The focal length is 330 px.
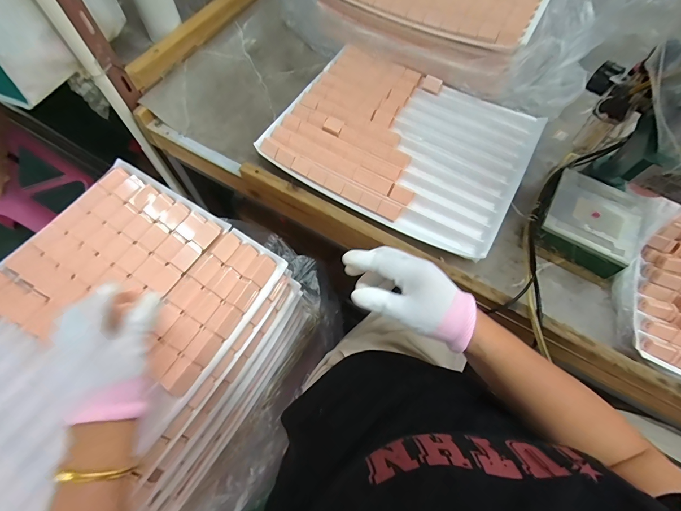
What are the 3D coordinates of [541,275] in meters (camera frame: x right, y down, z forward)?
(0.290, 0.029, 0.480)

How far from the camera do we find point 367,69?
60.1 centimetres

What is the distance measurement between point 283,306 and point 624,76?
55.5 centimetres

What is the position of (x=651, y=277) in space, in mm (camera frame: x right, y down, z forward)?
(440, 32, 471)

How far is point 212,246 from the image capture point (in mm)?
428

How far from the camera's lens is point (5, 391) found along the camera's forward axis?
383mm

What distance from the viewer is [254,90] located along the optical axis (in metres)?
0.62

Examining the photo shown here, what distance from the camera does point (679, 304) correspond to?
0.45 meters

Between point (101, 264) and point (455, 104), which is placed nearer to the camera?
point (101, 264)

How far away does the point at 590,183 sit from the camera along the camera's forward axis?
497 millimetres

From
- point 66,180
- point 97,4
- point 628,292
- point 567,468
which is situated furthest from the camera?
point 66,180

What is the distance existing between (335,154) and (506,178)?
0.888ft

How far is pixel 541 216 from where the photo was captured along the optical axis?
1.609 ft

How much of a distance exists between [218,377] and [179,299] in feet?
0.34

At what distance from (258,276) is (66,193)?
1.08m

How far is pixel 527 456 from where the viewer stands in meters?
0.24

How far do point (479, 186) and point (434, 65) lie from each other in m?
0.24

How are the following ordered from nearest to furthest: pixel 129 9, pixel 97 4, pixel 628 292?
pixel 628 292
pixel 97 4
pixel 129 9

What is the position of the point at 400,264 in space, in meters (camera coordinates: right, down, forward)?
(0.059, 0.009, 0.329)

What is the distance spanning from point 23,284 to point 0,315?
0.133 feet

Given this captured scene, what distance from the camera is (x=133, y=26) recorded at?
0.62 m

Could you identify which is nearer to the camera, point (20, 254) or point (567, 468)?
point (567, 468)

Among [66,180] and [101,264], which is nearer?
[101,264]
